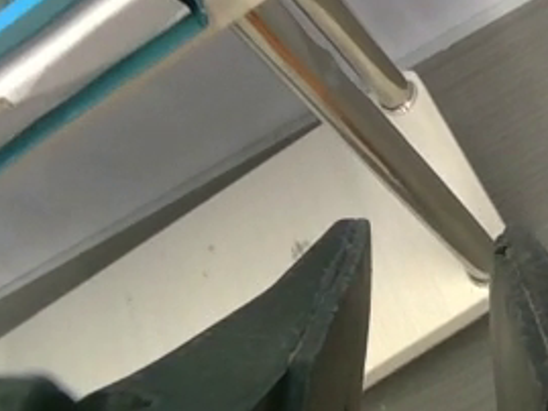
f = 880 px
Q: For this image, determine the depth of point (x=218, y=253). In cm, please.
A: 66 centimeters
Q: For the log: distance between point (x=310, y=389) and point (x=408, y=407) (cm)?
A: 52 centimeters
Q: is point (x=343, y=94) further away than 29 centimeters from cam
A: yep
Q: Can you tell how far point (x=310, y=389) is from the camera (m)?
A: 0.09 meters
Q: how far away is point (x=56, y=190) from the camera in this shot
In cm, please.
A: 81 centimeters
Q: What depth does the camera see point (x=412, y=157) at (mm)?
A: 432 millimeters
